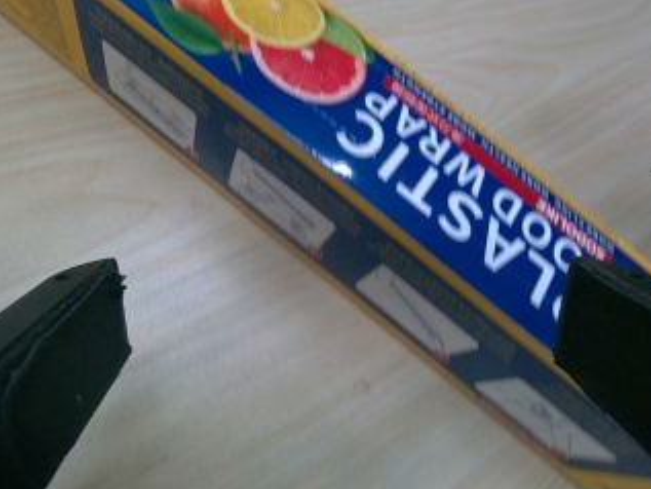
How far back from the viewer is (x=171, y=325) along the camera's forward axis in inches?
5.40

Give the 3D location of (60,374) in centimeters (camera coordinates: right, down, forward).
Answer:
(-4.1, 2.0, 6.6)

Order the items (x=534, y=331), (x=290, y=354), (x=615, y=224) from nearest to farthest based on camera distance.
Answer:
(x=534, y=331) < (x=290, y=354) < (x=615, y=224)

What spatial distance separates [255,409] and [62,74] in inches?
5.35

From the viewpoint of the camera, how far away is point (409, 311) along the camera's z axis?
14.6 centimetres

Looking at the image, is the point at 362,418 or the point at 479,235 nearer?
the point at 479,235

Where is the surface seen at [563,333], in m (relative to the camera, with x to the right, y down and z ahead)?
(0.046, 0.017, 0.089)

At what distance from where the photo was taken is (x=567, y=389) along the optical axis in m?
0.114

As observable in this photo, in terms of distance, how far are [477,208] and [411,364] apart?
6.4 centimetres

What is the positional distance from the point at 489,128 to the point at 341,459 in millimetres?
169

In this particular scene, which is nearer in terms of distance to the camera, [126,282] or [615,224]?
[126,282]

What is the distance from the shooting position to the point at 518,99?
0.243 meters

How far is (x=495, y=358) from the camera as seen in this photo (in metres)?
0.138

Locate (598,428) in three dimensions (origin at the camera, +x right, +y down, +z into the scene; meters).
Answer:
(0.071, 0.048, 0.121)

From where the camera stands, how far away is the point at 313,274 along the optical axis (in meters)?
0.161

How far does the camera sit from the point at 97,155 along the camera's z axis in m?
0.149

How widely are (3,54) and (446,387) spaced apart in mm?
198

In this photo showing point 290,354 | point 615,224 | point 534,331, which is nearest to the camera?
point 534,331

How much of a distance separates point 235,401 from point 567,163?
0.204 metres

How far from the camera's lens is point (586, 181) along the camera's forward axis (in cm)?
23.7

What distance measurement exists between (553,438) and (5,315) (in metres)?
0.162

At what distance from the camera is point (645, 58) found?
309 mm

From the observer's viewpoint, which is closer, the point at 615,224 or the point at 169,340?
the point at 169,340
